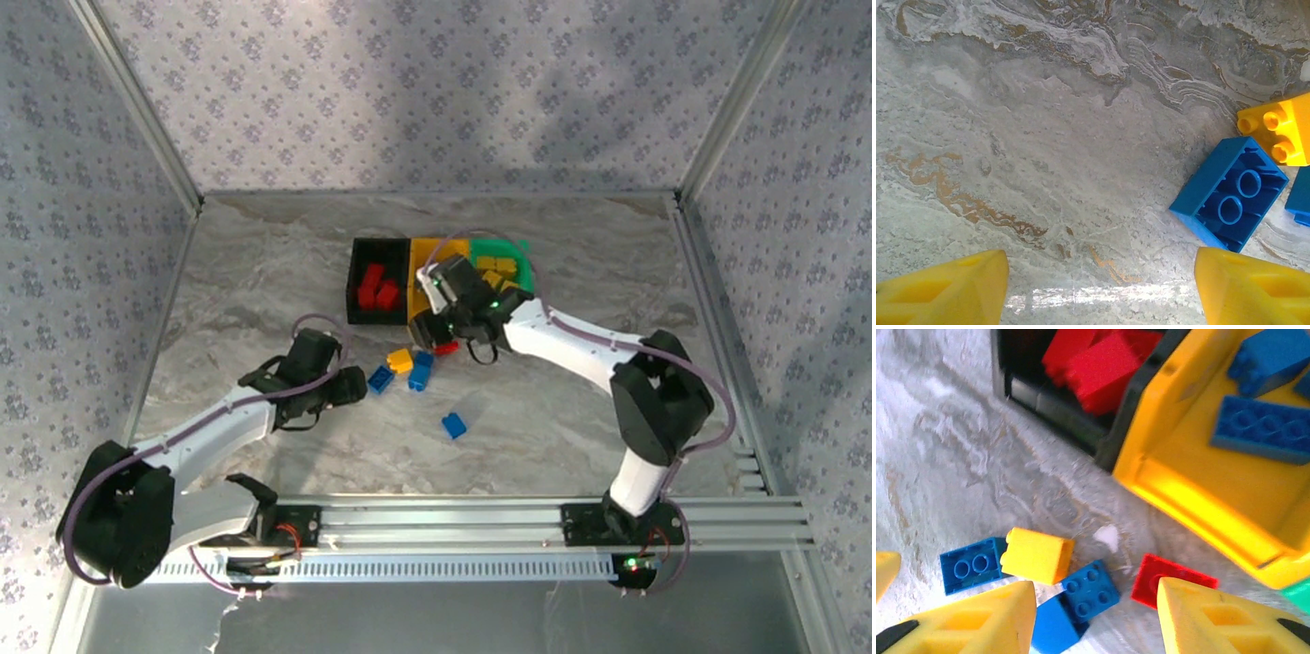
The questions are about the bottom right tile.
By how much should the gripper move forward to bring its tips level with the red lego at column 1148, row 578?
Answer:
That'd be 63 millimeters.
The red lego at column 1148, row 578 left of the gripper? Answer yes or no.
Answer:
no
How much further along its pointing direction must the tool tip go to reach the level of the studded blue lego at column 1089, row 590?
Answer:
The studded blue lego at column 1089, row 590: 65 millimeters.
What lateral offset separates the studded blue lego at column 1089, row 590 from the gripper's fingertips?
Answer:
Around 4 millimeters left.
